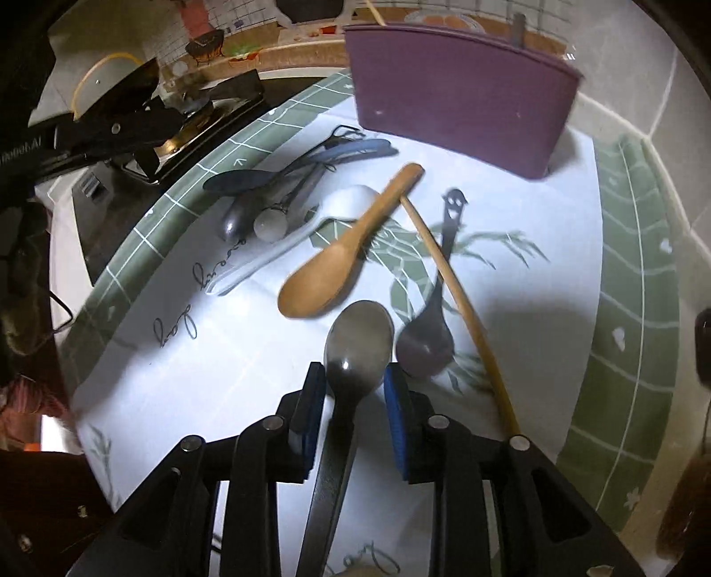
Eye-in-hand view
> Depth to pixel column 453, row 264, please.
Approx. 153 mm
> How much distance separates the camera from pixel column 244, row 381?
Approx. 136 mm
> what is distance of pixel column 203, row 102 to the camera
Approx. 276 mm
